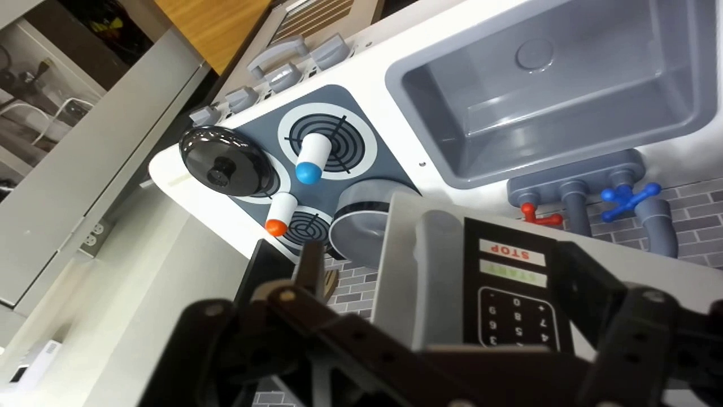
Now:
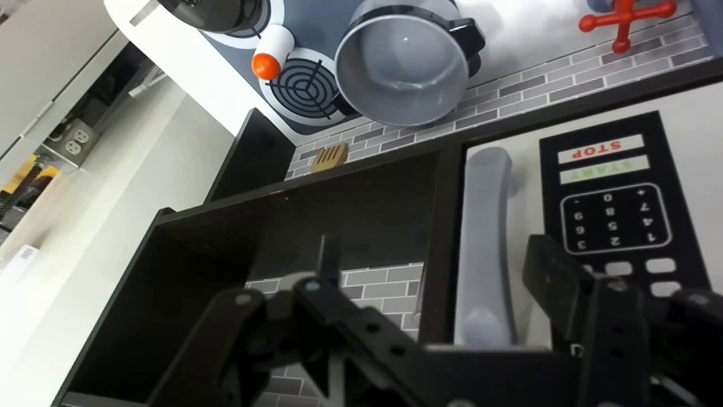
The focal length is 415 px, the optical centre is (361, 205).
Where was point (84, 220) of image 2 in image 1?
[107, 320]
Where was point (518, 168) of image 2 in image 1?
hidden
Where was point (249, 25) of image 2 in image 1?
[264, 191]
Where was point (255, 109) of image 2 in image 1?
[263, 240]
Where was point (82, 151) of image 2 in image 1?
[97, 241]
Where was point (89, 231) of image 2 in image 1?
[114, 333]
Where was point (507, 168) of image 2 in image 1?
hidden
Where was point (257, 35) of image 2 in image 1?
[269, 196]
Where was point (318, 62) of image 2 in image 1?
[316, 214]
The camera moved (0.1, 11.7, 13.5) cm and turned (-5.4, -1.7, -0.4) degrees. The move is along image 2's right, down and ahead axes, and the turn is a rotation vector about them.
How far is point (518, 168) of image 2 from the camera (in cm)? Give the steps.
Match in image 1: hidden, so can't triangulate
Estimated depth ≈ 20.1 cm
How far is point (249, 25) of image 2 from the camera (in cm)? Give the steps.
Match in image 1: (264, 191)
Lens distortion: small
With the camera's turn undone = (264, 191) rotated by (5.4, 1.7, 0.4) degrees = (276, 151)
Parallax in y = 151 - 25 = 126 px
Pixels from centre = 151 - 205 = -54 px
Depth = (focal length * move down - pixels from centre * move ahead) / parallax = (415 * 11.7 - (-54) * 13.5) / 126 = (4855.5 - (-729)) / 126 = 5584.5 / 126 = 44.3 cm
